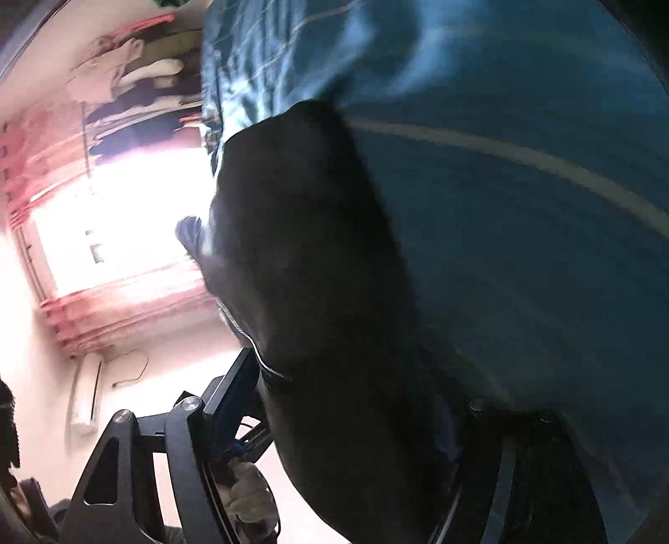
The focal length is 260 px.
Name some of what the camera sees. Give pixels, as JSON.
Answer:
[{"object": "dark jacket", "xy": [314, 272]}]

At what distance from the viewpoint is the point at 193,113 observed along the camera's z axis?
3.788 ft

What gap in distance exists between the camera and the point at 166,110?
1.01 meters

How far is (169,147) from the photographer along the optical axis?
1237mm

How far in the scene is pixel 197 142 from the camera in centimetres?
130.9

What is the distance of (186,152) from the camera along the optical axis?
132.2 centimetres

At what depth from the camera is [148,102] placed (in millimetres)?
910
